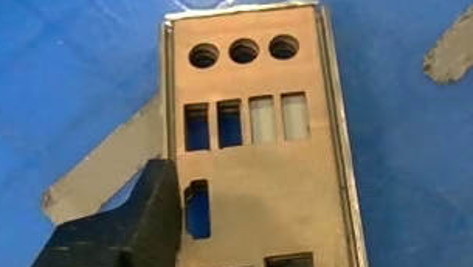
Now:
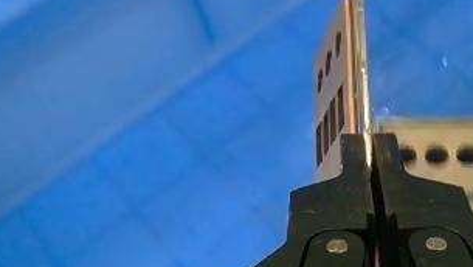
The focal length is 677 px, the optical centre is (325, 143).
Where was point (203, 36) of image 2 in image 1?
out of view
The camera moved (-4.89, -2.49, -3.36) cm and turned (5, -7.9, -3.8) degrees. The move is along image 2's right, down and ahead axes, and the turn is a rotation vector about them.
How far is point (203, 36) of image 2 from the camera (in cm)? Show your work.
In image 1: out of view, so can't triangulate
Depth by eye ≈ 25.8 cm
